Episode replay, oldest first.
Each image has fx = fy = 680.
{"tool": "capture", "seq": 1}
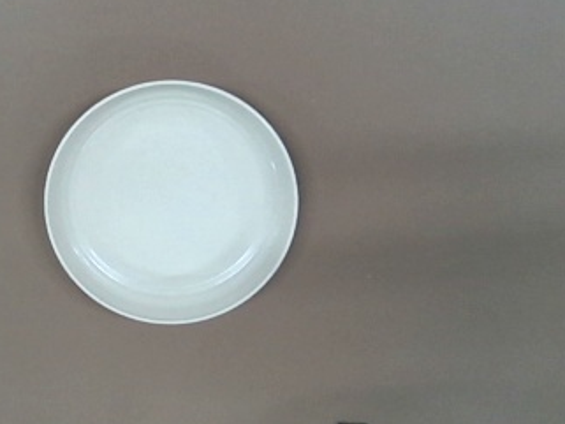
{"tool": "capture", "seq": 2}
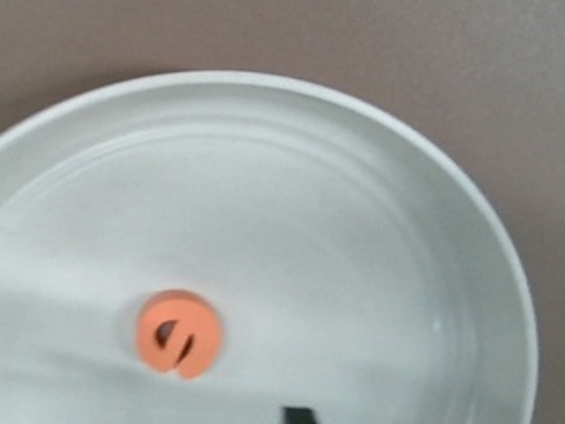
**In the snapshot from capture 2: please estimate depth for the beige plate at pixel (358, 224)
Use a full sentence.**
The estimated depth of the beige plate at pixel (358, 224) from the camera is 209 millimeters.

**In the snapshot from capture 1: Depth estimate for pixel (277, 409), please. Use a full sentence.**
Pixel (277, 409) has a depth from the camera of 618 millimeters.

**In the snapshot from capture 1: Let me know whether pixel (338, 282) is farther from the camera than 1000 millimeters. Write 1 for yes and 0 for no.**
0

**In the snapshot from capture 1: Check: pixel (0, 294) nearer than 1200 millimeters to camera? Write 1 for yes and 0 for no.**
1

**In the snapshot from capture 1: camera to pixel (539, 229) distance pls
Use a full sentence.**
The depth of pixel (539, 229) is 604 millimeters.

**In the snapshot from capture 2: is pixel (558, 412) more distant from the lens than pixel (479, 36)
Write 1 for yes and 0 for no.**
1

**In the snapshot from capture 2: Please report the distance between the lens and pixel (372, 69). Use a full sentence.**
The range from the camera to pixel (372, 69) is 204 millimeters.

